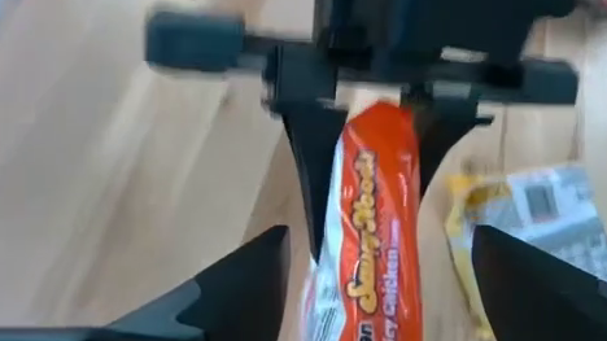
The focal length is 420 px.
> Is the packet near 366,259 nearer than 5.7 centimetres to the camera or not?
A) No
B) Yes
A)
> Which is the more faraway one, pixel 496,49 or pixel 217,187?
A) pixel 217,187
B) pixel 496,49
A)
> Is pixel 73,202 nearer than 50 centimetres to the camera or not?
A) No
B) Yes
B)
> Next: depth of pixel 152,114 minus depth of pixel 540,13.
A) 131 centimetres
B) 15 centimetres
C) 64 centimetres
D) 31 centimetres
B)
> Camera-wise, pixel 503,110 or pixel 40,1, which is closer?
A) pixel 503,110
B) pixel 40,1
B)
